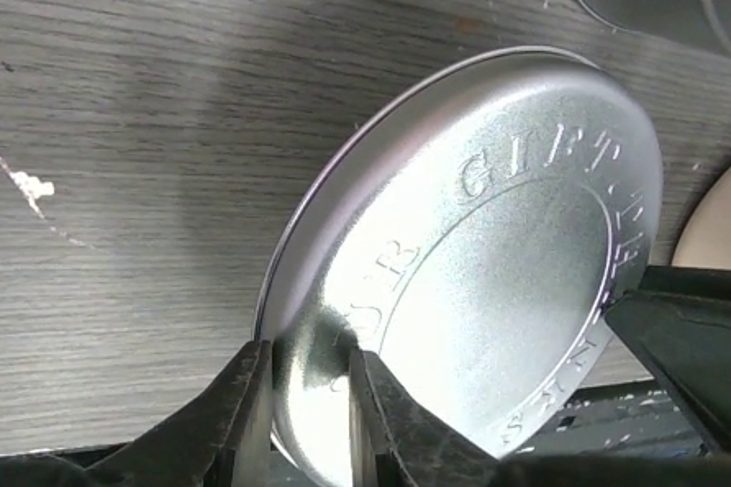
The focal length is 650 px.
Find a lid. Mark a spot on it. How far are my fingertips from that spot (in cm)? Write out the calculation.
Where the fingertips would meet: at (308, 356), depth ≈ 14.9 cm
Lid: at (461, 246), depth ≈ 15.0 cm
Forward = object depth − fingertip depth = 15.0 − 14.9 = 0.1 cm
Right of the fingertips ≈ 3.5 cm
Down from the fingertips ≈ -2.5 cm
Straight-line distance = √(forward² + right² + down²) = √(0.1² + 3.5² + (-2.5)²) = 4.3 cm
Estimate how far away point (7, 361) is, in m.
0.196
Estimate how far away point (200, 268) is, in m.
0.206
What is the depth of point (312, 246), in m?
0.131
